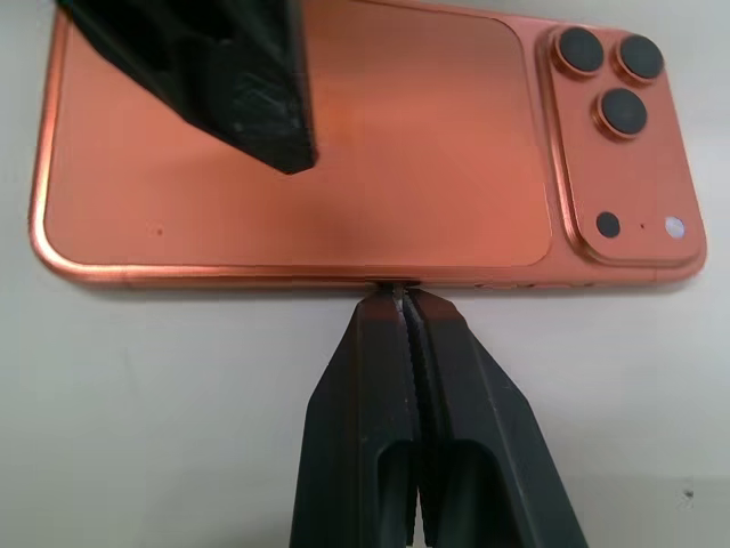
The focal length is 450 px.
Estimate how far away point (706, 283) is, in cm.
12.8
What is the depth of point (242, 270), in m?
0.09
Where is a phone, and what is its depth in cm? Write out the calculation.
Location: (503, 151)
Opposite edges: (40, 142), (682, 144)
Span in pixels = √((682 − 40)² + (144 − 142)²) = 642 px
Actual span ≈ 15.2 cm
Depth = focal length × actual span / span in pixels = 450 × 15.2 / 642 = 10.7 cm
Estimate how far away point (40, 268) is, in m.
0.09
